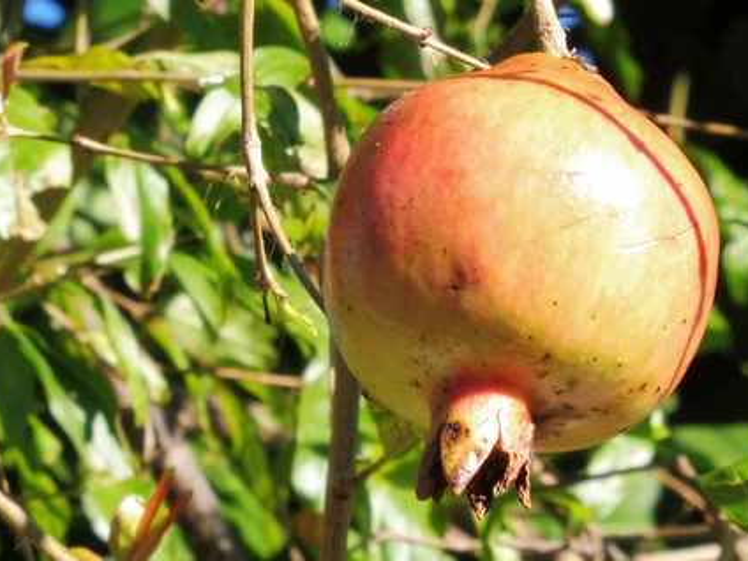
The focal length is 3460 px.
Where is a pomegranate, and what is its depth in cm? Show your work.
Location: (517, 269)
Edges: (475, 508), (556, 57)
Size in the image = sqrt((556 - 475)^2 + (508 - 57)^2) = 458 px
True size ≈ 8.5 cm
Depth = focal length * true size / size in the image = 3460 * 8.5 / 458 = 64.2 cm
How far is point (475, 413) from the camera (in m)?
0.637
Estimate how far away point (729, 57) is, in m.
1.281
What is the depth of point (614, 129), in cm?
64.6
